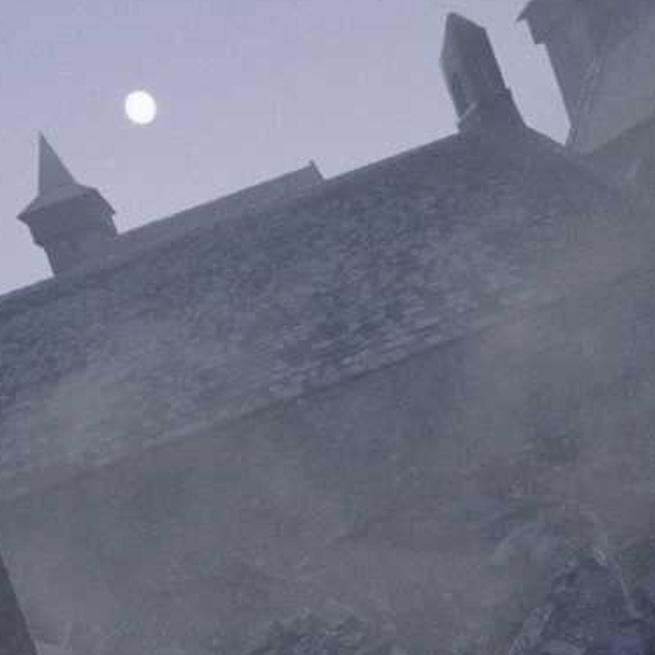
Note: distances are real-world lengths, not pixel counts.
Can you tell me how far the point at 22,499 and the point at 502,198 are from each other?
15585 millimetres

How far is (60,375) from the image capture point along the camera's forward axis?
15.4 metres

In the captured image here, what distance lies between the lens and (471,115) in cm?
2088

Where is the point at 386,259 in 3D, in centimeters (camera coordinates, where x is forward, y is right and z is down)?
(1653, 163, -192)

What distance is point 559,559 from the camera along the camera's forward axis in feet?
23.7

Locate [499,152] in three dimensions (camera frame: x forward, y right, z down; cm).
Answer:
(1964, 564, -580)

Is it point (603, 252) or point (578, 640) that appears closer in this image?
point (578, 640)

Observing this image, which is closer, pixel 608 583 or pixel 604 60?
pixel 608 583

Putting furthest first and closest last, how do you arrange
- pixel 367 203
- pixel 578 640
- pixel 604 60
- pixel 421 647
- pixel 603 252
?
pixel 604 60 → pixel 367 203 → pixel 603 252 → pixel 421 647 → pixel 578 640

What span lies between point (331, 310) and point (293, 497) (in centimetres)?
503

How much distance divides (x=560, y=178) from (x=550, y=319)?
18.9ft

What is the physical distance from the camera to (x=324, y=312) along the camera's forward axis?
1534cm

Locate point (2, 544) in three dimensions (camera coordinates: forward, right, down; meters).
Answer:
(12.52, -7.70, 5.15)

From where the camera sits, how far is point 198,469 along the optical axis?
13.2 metres

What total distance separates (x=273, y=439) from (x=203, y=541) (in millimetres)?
2971

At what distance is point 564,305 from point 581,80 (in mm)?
17814

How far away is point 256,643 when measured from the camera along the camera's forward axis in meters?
7.04

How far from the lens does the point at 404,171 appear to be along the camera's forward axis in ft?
65.5

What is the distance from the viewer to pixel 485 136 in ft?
67.1

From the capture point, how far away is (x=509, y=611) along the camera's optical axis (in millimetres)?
6428

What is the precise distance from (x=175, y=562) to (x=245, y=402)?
13.7ft

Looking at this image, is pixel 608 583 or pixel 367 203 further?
pixel 367 203

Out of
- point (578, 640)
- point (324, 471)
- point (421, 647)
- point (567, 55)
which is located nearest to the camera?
point (578, 640)
